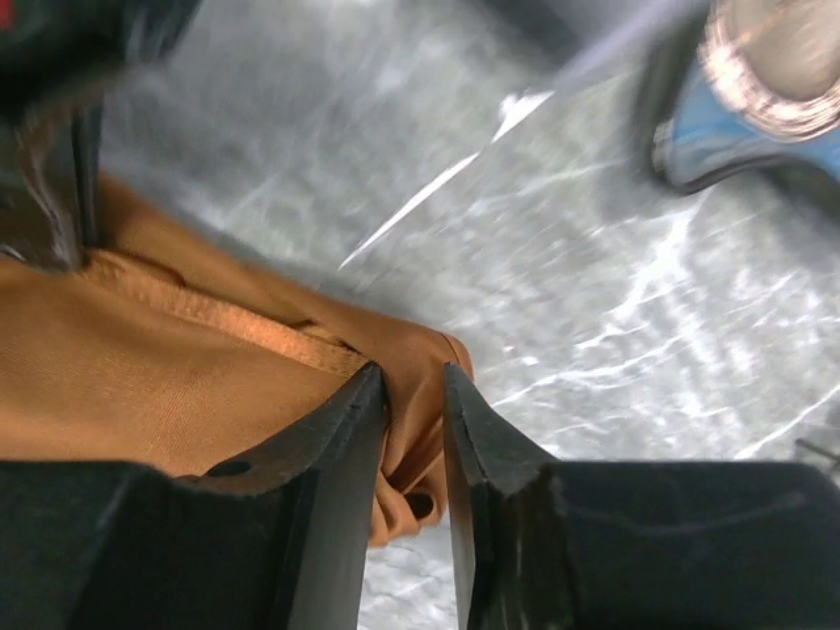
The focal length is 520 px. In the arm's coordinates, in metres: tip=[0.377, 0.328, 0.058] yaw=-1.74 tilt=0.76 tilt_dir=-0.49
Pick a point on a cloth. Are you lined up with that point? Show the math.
Cloth: at (171, 355)
Spot straight below the gripper: (391, 354)
Gap right in the image ≈ -0.070 m
Gap up in the image ≈ 0.003 m
Image right, in the arm's axes = (cos(yaw), sin(yaw)) = (cos(-1.74), sin(-1.74)) = (-0.168, -0.986)
Image up, in the arm's axes = (-sin(yaw), cos(yaw)) = (0.986, -0.168)
Move = gap right × image right + gap up × image up = -0.070 × (-0.168, -0.986) + 0.003 × (0.986, -0.168) = (0.015, 0.069) m
New position = tip + move = (0.377, 0.328) + (0.015, 0.069) = (0.392, 0.397) m
Length of the move = √(0.015² + 0.069²) = 0.071 m
Lined up (within 0.02 m)? 0.071 ≥ 0.02, so no
